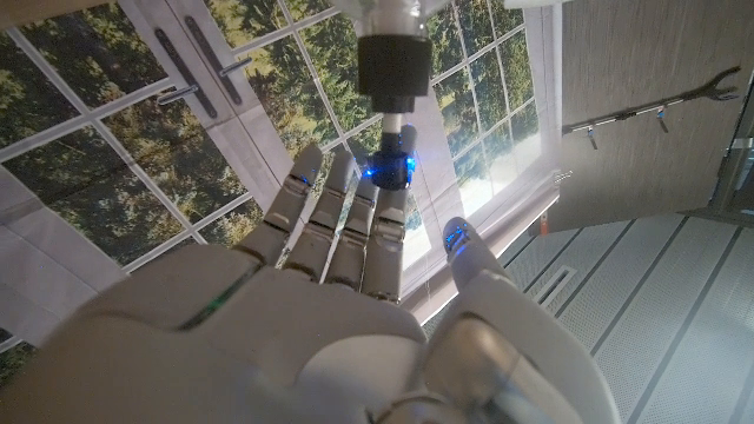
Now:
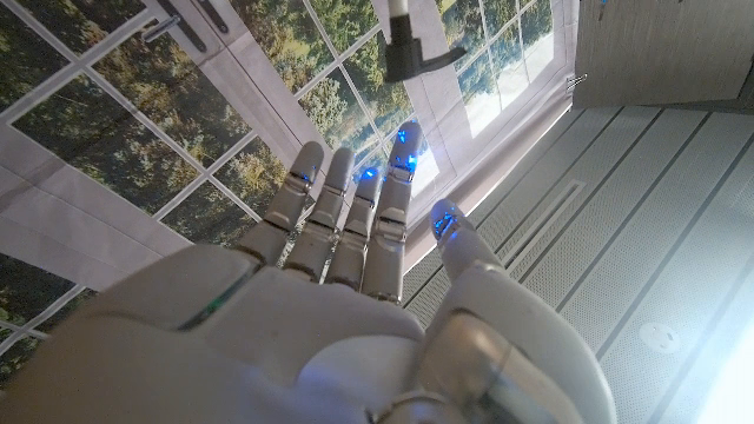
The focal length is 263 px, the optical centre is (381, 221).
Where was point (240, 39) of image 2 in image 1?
[252, 110]
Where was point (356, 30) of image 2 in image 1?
[362, 113]
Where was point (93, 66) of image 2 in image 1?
[102, 120]
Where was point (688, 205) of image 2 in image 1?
[678, 305]
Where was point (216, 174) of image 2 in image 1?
[201, 231]
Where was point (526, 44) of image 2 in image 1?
[516, 140]
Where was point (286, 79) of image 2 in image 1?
[290, 149]
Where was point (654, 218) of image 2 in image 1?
[646, 315]
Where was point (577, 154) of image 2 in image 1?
[566, 241]
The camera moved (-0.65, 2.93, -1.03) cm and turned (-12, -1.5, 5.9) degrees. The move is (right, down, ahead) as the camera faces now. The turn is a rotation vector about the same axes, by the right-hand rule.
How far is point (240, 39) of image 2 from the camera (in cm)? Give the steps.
In image 1: (252, 110)
Lens distortion: small, but non-square pixels can throw off triangulation
Depth ≈ 44.0 cm
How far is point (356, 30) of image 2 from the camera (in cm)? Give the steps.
In image 1: (362, 113)
Lens distortion: small, but non-square pixels can throw off triangulation
Depth ≈ 52.7 cm
